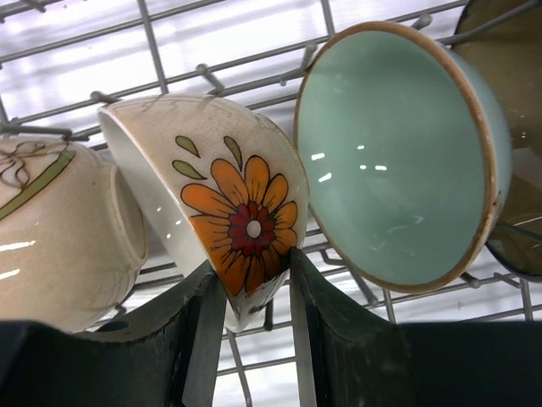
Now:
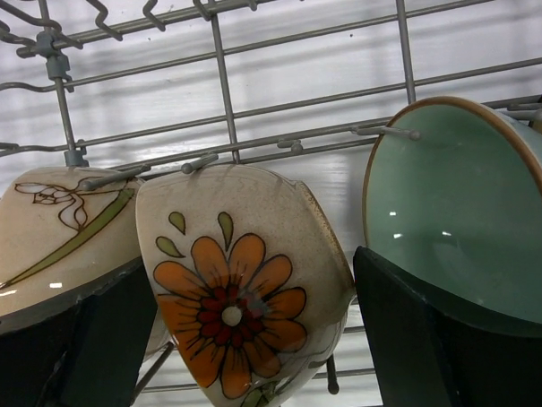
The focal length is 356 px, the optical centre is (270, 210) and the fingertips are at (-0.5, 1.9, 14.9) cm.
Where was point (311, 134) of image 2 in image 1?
[240, 90]
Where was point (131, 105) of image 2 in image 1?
[63, 80]
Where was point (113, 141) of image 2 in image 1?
[47, 116]
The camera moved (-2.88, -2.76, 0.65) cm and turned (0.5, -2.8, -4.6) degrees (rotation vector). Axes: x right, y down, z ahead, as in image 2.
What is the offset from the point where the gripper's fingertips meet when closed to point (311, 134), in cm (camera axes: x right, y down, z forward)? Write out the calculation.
Same point in image 1: (240, 90)
Lens distortion: small
Corrected for the turn = (240, 90) rotated by (-0.5, 2.8, 4.6) degrees = (267, 92)
Shift in x = 267 − 311 = -44 px
Pixels from centre = 267 − 270 = -3 px
Depth = (focal length × move right − pixels from centre × move ahead) ÷ shift = (356 × (-2.88) − (-3) × 0.65) ÷ (-44) = (-1025.28 − (-1.95)) ÷ (-44) = -1023.33 ÷ (-44) = 23.3 cm
Right of the camera = (x − centre x) × depth ÷ focal length = (311 − 270) × 23.3 ÷ 356 = 2.7 cm
Down from the camera = (y − centre y) × depth ÷ focal length = (134 − 210) × 23.3 ÷ 356 = -5.0 cm
From the fingertips = (right, down, depth) − fingertips = (2.7, -5.0, 23.3) − (-0.5, 1.9, 14.9) = (3.2, -6.9, 8.4) cm
Would the fingertips close on that exact spot? no
